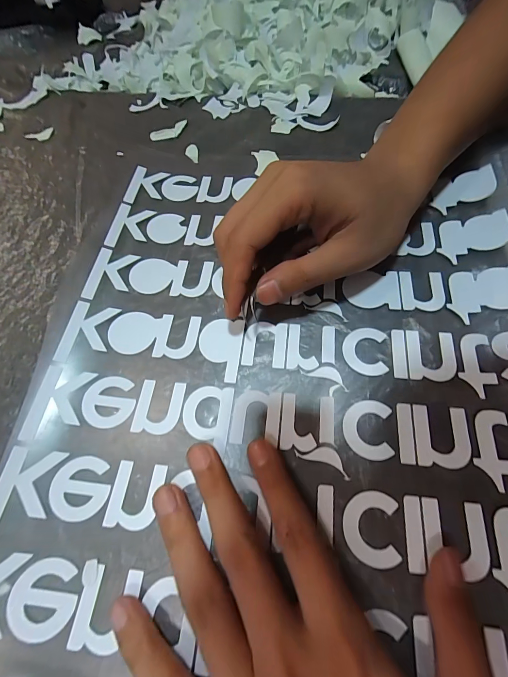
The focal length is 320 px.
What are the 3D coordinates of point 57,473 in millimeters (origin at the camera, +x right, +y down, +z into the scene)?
(-107, 73, 182)

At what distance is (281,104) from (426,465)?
34.4 cm

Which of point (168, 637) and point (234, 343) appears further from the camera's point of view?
point (234, 343)

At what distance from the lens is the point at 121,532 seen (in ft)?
0.56

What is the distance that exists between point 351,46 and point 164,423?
16.33 inches

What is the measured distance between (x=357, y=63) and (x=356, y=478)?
0.41m

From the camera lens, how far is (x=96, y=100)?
1.117 ft

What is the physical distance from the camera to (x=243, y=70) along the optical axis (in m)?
0.33

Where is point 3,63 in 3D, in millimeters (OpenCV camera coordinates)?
(-313, -345, 394)

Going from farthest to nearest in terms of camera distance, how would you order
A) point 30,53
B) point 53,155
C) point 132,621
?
point 30,53 → point 53,155 → point 132,621

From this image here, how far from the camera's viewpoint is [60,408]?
0.19 m

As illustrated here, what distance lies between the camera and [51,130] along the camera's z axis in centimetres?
32.7

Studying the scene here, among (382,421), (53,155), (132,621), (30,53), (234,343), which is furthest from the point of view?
(30,53)

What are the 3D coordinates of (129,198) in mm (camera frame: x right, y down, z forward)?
(-103, -116, 263)

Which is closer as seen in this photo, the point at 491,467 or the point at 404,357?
the point at 491,467

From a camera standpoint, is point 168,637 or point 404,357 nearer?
point 168,637

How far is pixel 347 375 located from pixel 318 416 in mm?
31

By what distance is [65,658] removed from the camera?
15.1 cm

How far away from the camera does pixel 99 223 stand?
26.6 centimetres

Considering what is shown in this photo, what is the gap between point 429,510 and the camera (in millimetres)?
162

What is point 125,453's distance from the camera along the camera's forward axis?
18.7 cm

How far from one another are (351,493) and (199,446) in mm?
82

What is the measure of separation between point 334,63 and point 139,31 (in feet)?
0.90
